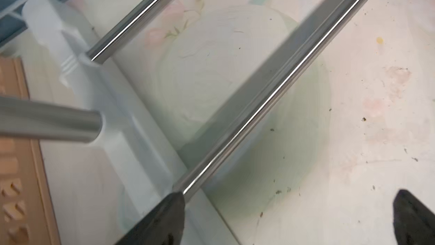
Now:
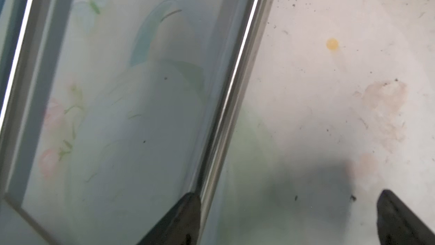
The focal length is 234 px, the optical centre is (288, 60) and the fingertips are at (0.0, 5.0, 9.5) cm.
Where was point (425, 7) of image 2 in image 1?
[431, 42]
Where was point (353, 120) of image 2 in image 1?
[378, 80]
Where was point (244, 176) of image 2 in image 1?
[301, 88]
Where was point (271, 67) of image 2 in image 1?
[341, 38]
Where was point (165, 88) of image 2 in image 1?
[268, 24]
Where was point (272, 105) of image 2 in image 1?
[334, 57]
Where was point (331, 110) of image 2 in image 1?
[367, 71]
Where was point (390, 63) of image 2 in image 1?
[406, 60]
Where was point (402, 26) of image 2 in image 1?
[417, 45]
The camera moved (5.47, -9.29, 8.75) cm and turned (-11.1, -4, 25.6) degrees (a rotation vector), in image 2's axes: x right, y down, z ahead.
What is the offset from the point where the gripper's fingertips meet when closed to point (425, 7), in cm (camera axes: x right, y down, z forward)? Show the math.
In image 1: (431, 42)
Lens distortion: small
With the camera's turn undone = (431, 42) rotated by (11.1, 4, -25.6) degrees = (429, -77)
Disparity in y = -77 − 7 = -84 px
Pixels from centre = -77 − 60 = -137 px
Depth = (focal length × move down − pixels from centre × move ahead) / disparity = (234 × (-9.29) − (-137) × 8.75) / (-84) = (-2173.86 − (-1198.75)) / (-84) = -975.11 / (-84) = 11.6 cm
Right of the camera ≈ 6.8 cm
Down from the camera ≈ -2.4 cm
Offset = (right, down, depth) − fingertips = (6.8, -2.4, 11.6) − (0.0, 5.0, 9.5) = (6.8, -7.4, 2.1) cm
Between the fingers? no
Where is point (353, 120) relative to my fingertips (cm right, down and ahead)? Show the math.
In image 1: (378, 80)
Lens distortion: small
With the camera's turn undone = (378, 80) rotated by (11.1, 4, -25.6) degrees = (388, -11)
Disparity in y = -11 − 120 = -131 px
Pixels from centre = -11 − 60 = -71 px
Depth = (focal length × move down − pixels from centre × move ahead) / disparity = (234 × (-9.29) − (-71) × 8.75) / (-131) = (-2173.86 − (-621.25)) / (-131) = -1552.61 / (-131) = 11.9 cm
Right of the camera ≈ 3.3 cm
Down from the camera ≈ 2.8 cm
Offset = (right, down, depth) − fingertips = (3.3, 2.8, 11.9) − (0.0, 5.0, 9.5) = (3.3, -2.2, 2.4) cm
Between the fingers? no
